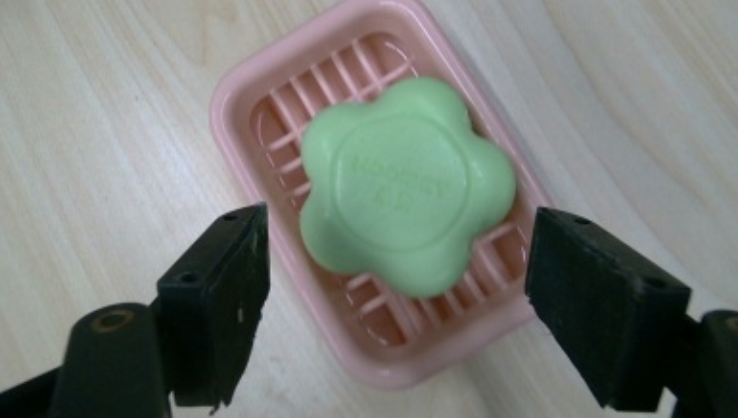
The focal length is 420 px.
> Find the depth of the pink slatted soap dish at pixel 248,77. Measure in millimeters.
140
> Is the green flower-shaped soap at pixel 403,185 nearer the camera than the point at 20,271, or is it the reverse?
green flower-shaped soap at pixel 403,185
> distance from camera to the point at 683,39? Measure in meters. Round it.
0.16
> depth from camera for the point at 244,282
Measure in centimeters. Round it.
8
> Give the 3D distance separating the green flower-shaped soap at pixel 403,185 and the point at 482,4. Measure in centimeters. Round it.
10
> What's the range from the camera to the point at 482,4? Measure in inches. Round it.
7
